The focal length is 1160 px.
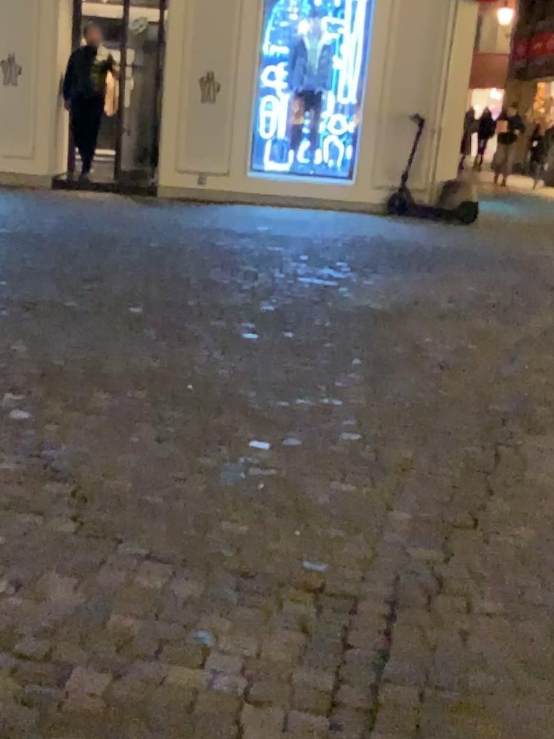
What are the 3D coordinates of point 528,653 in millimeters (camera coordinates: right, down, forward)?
(625, 706, 2937)

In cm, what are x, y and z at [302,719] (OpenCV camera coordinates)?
(5, 75, 253)

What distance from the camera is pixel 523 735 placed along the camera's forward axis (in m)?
2.54

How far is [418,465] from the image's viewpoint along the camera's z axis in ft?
14.4

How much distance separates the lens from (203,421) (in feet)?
15.2

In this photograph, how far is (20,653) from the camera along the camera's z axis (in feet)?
8.77

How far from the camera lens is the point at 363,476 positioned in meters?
4.19

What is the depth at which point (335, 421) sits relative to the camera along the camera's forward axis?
190 inches

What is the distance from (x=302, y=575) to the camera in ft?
10.8

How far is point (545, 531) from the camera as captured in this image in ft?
12.5

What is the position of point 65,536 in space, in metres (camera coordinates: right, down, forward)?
(-0.62, 0.49, 3.37)

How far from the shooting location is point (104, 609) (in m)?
2.95
